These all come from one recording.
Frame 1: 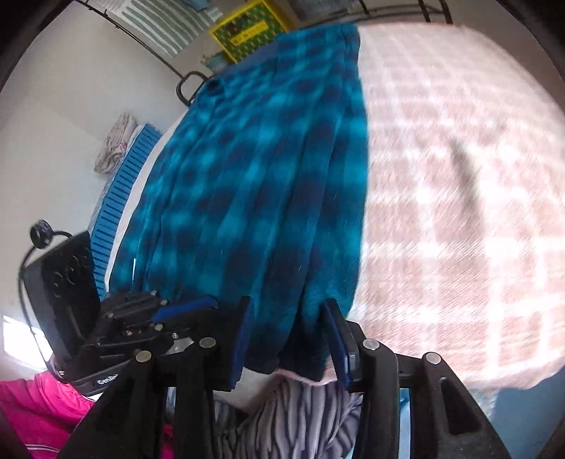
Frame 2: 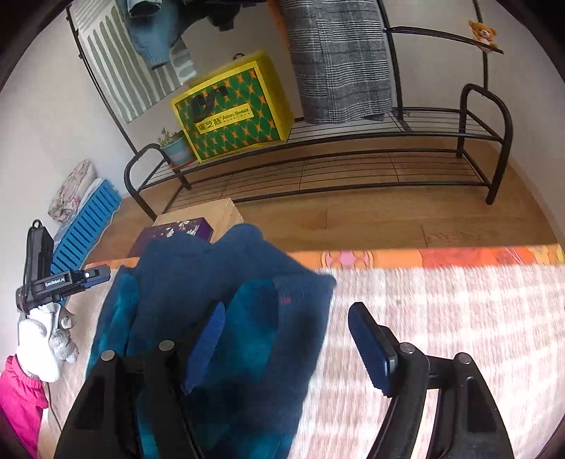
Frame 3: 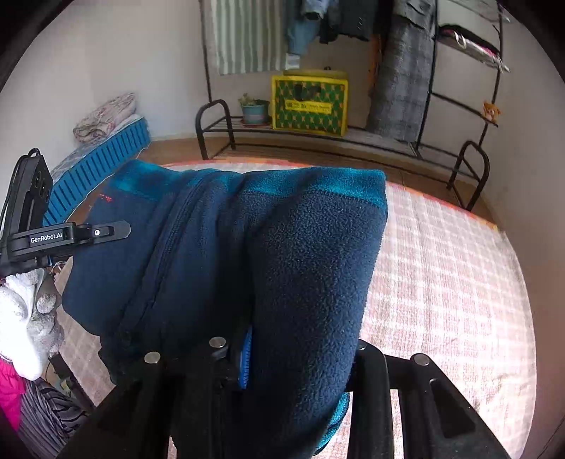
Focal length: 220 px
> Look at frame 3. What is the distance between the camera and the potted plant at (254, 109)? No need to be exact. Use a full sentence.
Judging by eye, the potted plant at (254, 109) is 92 centimeters from the camera.
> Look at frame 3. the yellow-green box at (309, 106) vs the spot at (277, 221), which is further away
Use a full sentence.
From the camera's viewpoint, the farther of the yellow-green box at (309, 106) and the spot at (277, 221) is the yellow-green box at (309, 106).
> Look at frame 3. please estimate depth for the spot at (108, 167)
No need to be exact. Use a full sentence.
Measured from the camera, the spot at (108, 167) is 128 centimeters away.
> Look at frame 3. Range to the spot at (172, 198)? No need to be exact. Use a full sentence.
The spot at (172, 198) has a depth from the camera of 18 centimeters.
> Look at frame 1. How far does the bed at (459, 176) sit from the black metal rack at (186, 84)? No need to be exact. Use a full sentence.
Taking depth into account, the black metal rack at (186, 84) and the bed at (459, 176) are 201 centimeters apart.
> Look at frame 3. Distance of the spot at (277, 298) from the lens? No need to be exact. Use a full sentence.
Along the camera's viewing axis, the spot at (277, 298) is 9 centimeters out.
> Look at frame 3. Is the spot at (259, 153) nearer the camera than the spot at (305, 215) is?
no
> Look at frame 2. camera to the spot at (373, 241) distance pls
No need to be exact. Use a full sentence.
The distance between the lens and the spot at (373, 241) is 60 centimeters.
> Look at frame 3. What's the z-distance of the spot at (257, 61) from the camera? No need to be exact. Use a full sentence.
Relative to the camera, the spot at (257, 61) sits at a depth of 73 centimeters.
